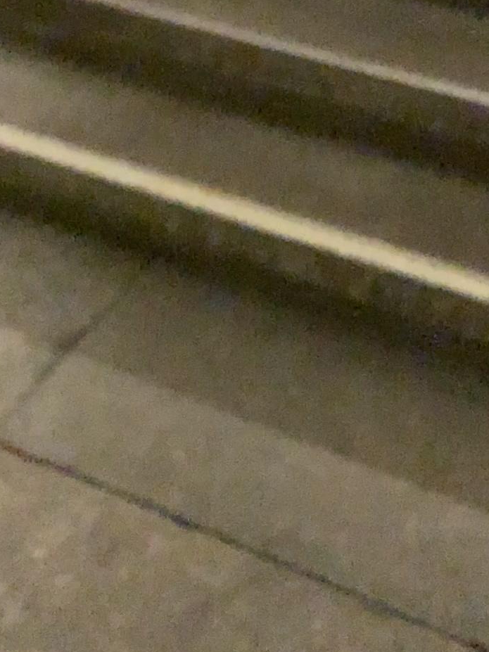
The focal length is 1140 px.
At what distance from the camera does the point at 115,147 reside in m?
2.02

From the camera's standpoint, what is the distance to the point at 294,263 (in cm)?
187

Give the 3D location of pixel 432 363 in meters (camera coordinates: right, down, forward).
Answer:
(0.30, 0.06, 1.85)

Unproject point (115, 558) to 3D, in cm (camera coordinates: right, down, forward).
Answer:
(-17, 31, 158)

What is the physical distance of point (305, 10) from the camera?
6.79ft

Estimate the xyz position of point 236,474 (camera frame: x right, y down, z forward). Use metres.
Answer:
(-0.01, 0.21, 1.69)

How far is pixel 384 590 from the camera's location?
1.54 metres

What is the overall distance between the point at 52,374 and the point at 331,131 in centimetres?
66

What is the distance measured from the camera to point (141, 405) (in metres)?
1.79

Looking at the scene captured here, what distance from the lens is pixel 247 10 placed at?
81.5 inches

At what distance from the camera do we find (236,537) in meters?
1.61

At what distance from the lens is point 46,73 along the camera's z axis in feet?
7.26

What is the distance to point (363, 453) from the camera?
5.64 ft
